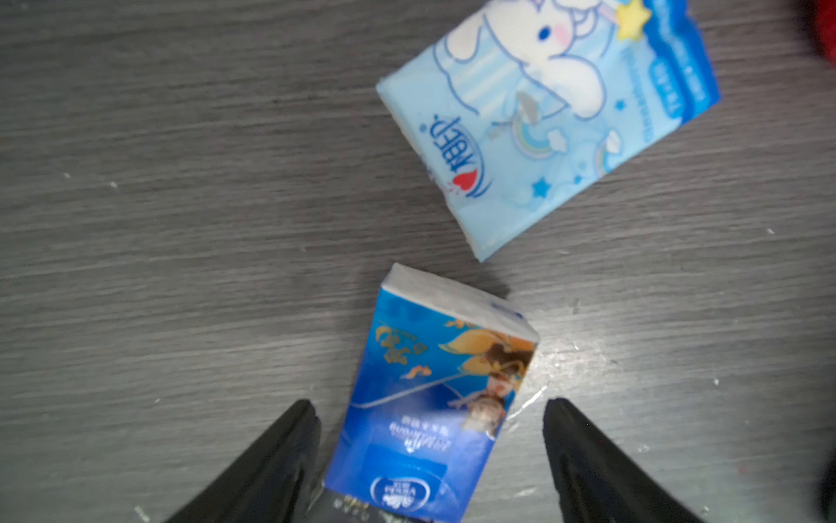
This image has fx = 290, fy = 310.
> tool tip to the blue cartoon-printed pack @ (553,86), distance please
0.096 metres
